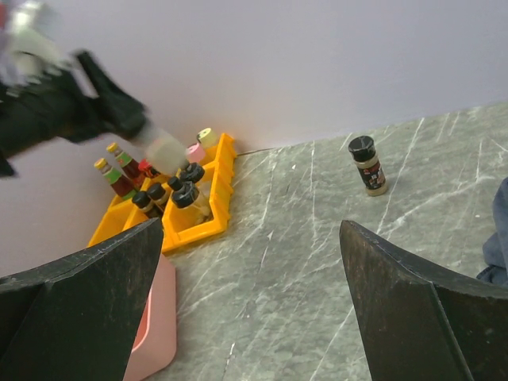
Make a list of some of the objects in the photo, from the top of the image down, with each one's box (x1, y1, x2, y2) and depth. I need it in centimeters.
- yellow plastic bin: [89, 133, 237, 255], 84.3 cm
- sauce bottle: [348, 136, 388, 196], 49.5 cm
- sauce bottle: [106, 142, 145, 187], 88.9 cm
- sauce bottle: [94, 158, 137, 200], 84.6 cm
- sauce bottle: [179, 163, 211, 198], 69.1 cm
- sauce bottle: [167, 176, 212, 226], 64.0 cm
- sauce bottle: [147, 183, 170, 210], 73.4 cm
- sauce bottle: [132, 191, 163, 218], 73.9 cm
- pink plastic container: [124, 255, 177, 381], 46.4 cm

